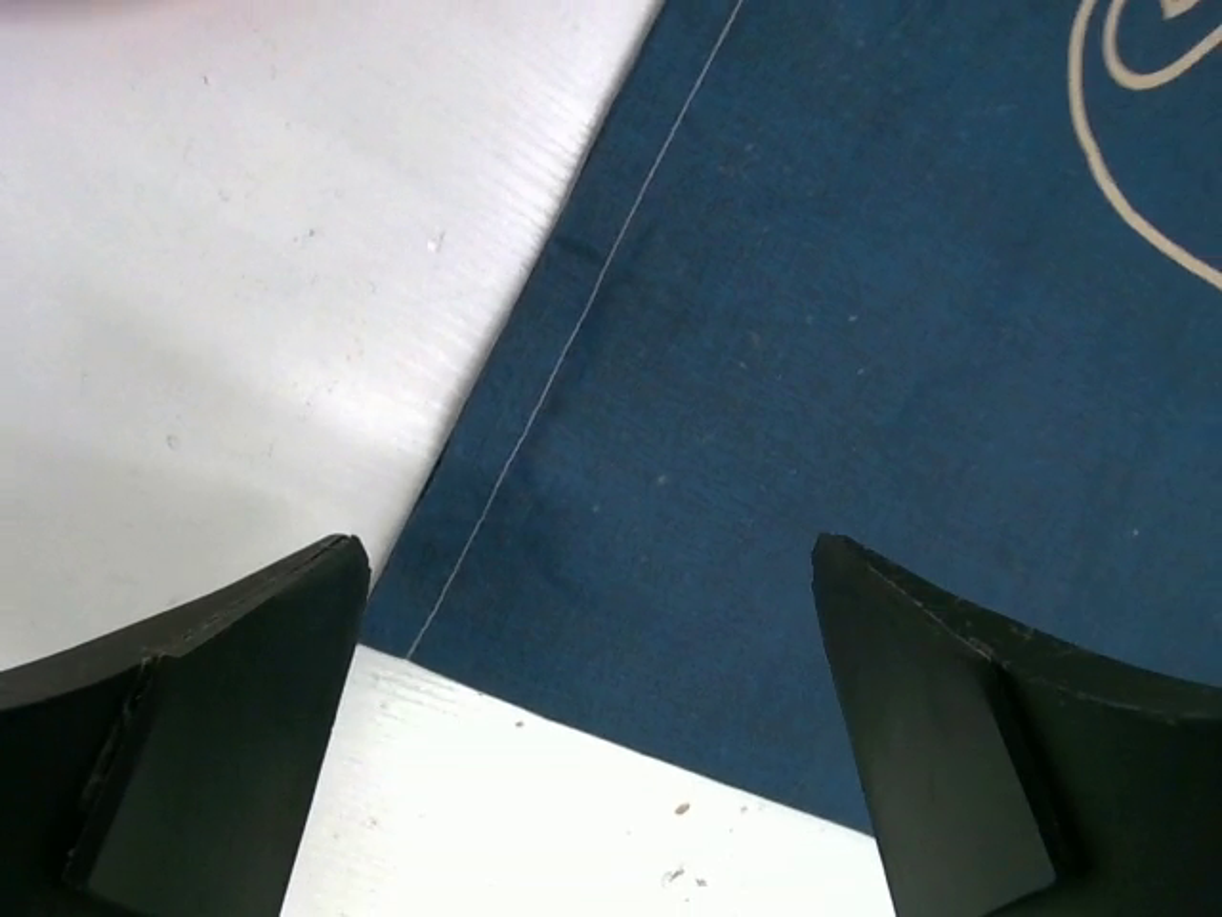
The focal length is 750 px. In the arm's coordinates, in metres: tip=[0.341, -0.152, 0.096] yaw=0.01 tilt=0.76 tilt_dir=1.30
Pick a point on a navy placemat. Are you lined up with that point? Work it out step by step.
Navy placemat: at (846, 291)
Spot straight below the gripper: (527, 480)
Gap right in the image ≈ 0.106 m
Gap up in the image ≈ 0.057 m
Image right, in the arm's axes = (cos(yaw), sin(yaw)) = (cos(0.01), sin(0.01)) = (1.000, 0.010)
Image up, in the arm's axes = (-sin(yaw), cos(yaw)) = (-0.010, 1.000)
Move = gap right * image right + gap up * image up = 0.106 * (1.000, 0.010) + 0.057 * (-0.010, 1.000) = (0.105, 0.058) m
Target = tip + move = (0.341, -0.152) + (0.105, 0.058) = (0.446, -0.094) m
Length of the move = sqrt(0.105^2 + 0.058^2) = 0.120 m
Lined up (within 0.02 m)? 0.120 >= 0.02, so no
